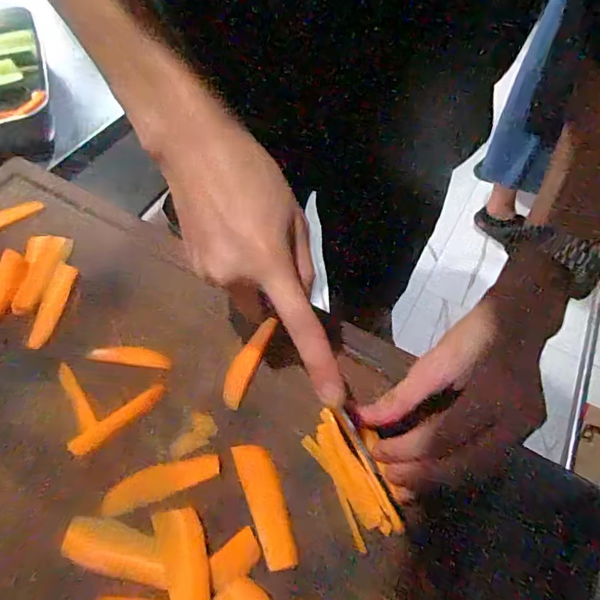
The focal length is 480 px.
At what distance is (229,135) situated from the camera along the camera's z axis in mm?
278

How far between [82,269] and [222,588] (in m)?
0.262

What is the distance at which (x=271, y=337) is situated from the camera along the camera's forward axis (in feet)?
1.158

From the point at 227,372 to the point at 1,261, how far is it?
8.07 inches

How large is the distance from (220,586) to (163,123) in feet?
0.879

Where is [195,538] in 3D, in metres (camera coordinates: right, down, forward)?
(-0.063, 0.144, 0.287)

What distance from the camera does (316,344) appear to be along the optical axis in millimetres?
269

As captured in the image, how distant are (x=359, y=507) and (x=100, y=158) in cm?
47.6

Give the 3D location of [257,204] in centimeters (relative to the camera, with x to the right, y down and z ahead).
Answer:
(-2.5, -5.6, 27.7)

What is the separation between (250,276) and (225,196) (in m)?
0.048

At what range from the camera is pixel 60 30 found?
0.561 metres

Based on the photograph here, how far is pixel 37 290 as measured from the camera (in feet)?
1.232

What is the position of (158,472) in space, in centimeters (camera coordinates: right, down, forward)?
(-9.3, 11.3, 31.2)

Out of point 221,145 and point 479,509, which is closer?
point 221,145

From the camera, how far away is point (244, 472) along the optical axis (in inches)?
12.19

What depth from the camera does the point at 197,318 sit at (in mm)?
374

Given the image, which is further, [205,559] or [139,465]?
[139,465]

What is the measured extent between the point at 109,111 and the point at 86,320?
1.043 feet

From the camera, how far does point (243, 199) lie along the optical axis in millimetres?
275

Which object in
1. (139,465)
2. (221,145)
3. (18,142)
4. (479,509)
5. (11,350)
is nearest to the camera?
(221,145)

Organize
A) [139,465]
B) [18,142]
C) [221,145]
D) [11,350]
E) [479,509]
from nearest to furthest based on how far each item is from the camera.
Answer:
[221,145], [139,465], [11,350], [479,509], [18,142]

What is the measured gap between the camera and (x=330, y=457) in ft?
1.037
